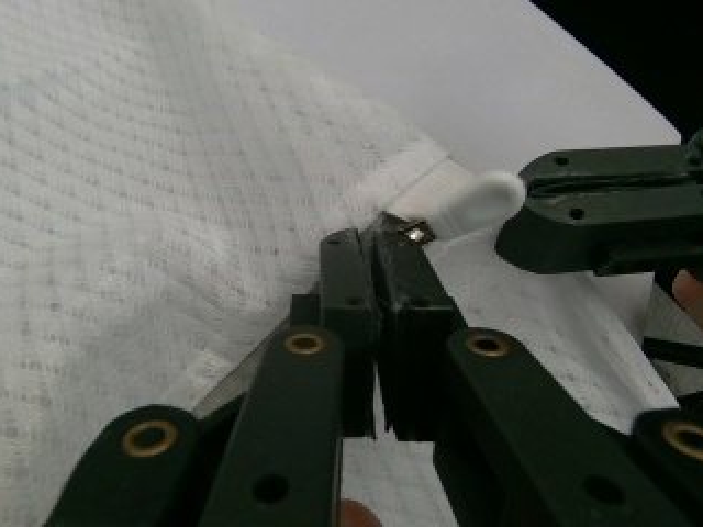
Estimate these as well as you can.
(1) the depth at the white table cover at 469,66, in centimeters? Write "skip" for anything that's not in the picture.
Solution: 25.9 centimeters.
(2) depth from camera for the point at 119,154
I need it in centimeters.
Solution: 13.3 centimeters.
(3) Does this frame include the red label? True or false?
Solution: False.
